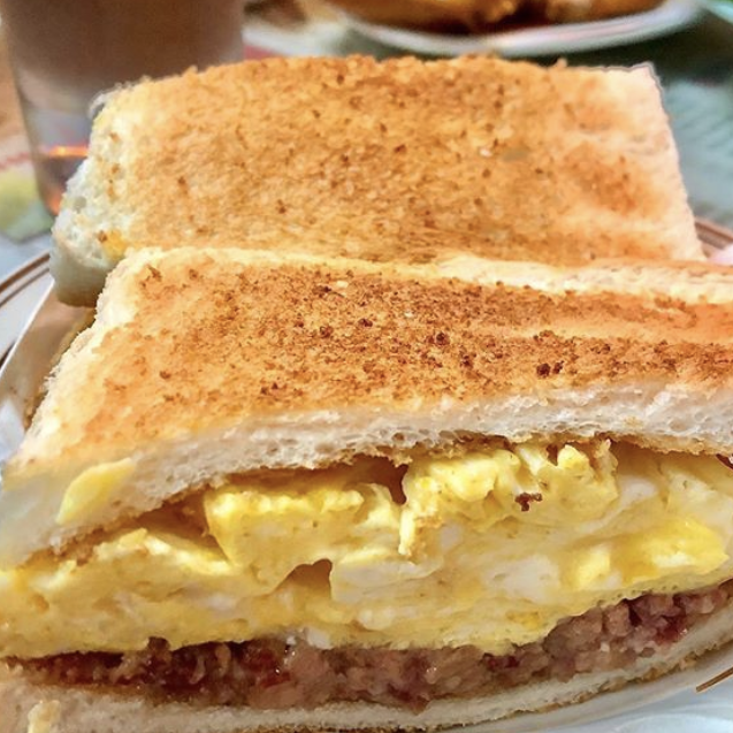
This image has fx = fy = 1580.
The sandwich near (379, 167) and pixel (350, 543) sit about 8.9 cm from each other.
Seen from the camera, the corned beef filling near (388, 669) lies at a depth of 24.9 cm.
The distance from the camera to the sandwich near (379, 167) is 30.5 cm.
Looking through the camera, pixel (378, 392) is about 24.2 cm away.
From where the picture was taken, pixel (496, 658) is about 25.1 cm away.
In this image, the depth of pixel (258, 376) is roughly 24.4 cm.
